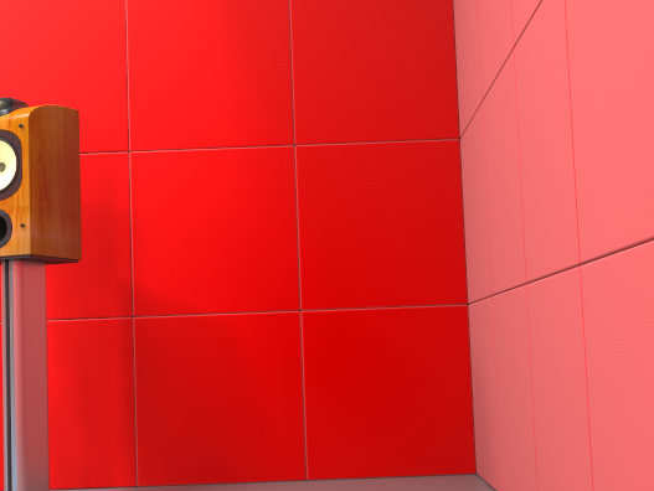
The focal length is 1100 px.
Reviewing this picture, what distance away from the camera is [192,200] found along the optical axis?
331cm

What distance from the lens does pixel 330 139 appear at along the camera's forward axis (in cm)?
332

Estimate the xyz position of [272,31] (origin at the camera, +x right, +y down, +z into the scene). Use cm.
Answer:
(-17, -65, 336)

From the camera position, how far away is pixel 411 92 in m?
3.34

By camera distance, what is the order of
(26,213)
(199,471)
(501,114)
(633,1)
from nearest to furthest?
(633,1) → (501,114) → (26,213) → (199,471)

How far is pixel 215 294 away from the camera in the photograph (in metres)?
3.28

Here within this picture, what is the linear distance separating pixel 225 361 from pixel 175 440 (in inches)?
10.8

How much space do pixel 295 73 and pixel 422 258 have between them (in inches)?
26.7

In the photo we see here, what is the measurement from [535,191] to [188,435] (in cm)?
152

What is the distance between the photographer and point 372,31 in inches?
132

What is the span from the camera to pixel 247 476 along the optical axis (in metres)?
3.23

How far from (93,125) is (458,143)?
43.4 inches

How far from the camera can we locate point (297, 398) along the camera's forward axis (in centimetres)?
325

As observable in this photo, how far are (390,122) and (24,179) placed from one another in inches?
44.6

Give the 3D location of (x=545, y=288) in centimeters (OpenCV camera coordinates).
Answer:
(41, 8, 208)

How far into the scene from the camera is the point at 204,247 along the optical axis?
329 centimetres

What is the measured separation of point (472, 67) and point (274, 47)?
67 cm

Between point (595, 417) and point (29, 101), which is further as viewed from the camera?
point (29, 101)

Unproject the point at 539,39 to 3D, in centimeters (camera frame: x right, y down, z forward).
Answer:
(39, -38, 205)

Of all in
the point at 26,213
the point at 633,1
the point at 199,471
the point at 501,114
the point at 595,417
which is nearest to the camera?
the point at 633,1

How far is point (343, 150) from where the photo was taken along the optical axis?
3.32 m

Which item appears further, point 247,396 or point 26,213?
point 247,396

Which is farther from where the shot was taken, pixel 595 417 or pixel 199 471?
pixel 199 471
